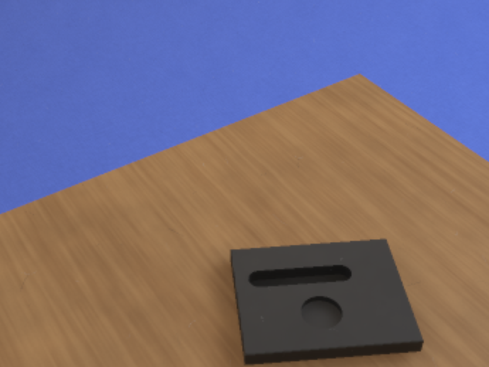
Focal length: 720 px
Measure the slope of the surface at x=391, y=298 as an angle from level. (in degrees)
0
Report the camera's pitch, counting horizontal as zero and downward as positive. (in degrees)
41
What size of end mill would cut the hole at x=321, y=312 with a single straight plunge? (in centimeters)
2
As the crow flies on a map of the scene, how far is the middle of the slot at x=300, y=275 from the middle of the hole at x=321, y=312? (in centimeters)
3
